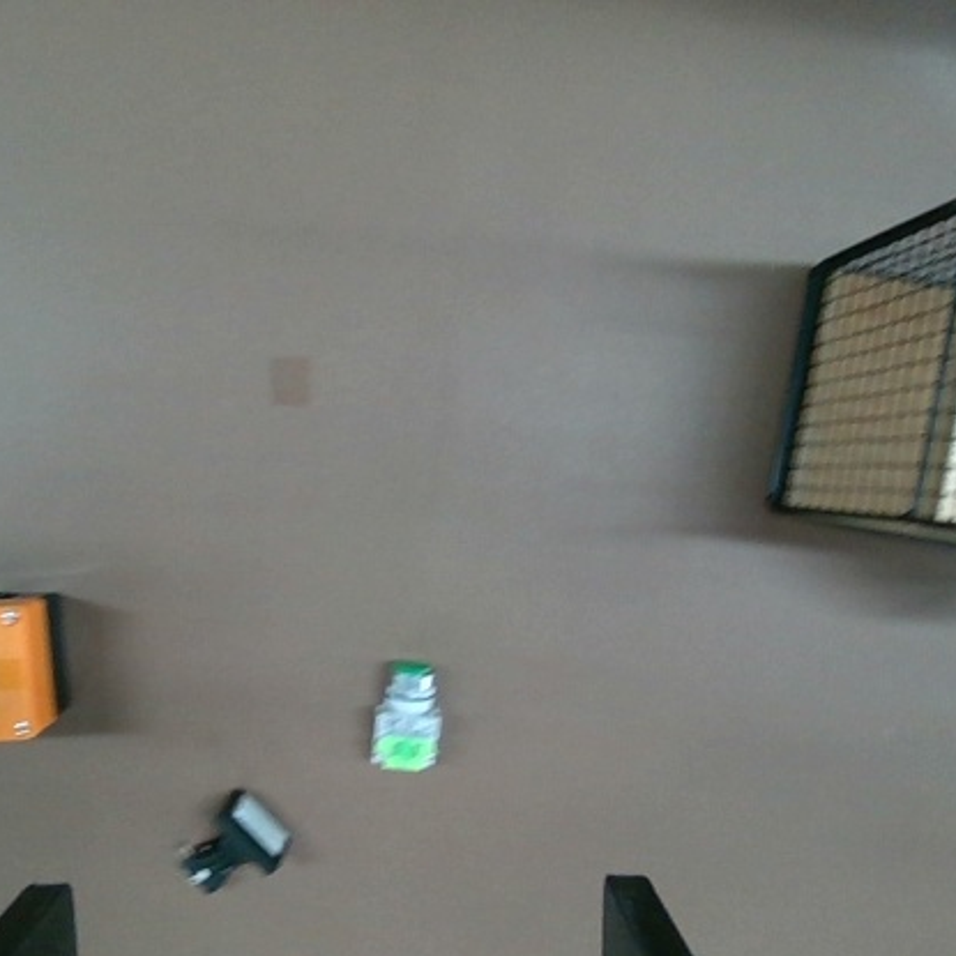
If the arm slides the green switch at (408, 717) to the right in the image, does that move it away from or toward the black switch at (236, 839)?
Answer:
Away from
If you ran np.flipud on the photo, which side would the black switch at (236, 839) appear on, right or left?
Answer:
Left
